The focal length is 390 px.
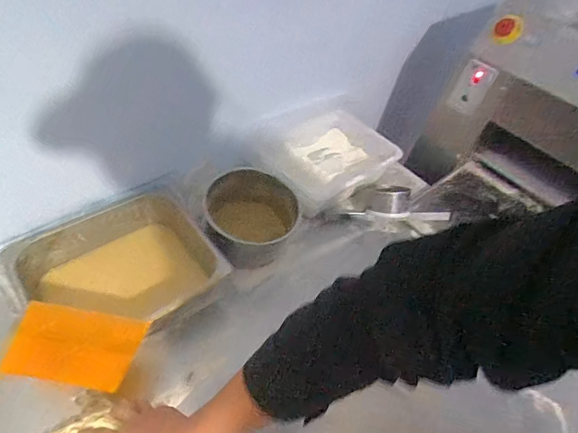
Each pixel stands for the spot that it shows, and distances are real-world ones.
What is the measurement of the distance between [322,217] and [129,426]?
0.577m

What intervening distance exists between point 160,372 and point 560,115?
3.340 feet

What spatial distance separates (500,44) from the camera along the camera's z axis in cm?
85.9

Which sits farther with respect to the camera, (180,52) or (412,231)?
(412,231)

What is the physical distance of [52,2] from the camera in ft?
1.650

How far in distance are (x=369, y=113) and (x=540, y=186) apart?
1.646ft

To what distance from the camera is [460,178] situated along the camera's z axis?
107.2 cm

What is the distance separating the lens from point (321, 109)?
1.033 m

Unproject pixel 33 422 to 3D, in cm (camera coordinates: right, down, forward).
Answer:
(-39.9, 32.3, 56.8)

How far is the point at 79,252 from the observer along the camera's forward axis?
0.726 metres

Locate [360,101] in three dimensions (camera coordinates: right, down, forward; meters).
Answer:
(0.172, -0.283, 0.976)

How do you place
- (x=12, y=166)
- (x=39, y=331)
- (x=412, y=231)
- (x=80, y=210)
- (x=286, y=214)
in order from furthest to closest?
(x=412, y=231)
(x=286, y=214)
(x=80, y=210)
(x=12, y=166)
(x=39, y=331)

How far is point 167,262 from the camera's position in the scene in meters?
0.786

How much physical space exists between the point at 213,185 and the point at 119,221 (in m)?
0.216

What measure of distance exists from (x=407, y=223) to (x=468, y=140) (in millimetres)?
370

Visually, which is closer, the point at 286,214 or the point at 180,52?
the point at 180,52

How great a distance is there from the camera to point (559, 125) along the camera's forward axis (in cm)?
97.1

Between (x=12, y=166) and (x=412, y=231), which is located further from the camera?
(x=412, y=231)

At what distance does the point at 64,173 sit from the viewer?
2.247ft

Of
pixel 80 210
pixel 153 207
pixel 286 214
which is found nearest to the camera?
pixel 80 210

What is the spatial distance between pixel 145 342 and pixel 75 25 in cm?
52.4

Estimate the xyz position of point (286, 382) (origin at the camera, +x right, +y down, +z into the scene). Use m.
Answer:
(-0.004, 0.178, 0.418)

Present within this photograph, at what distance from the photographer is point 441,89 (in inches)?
38.20
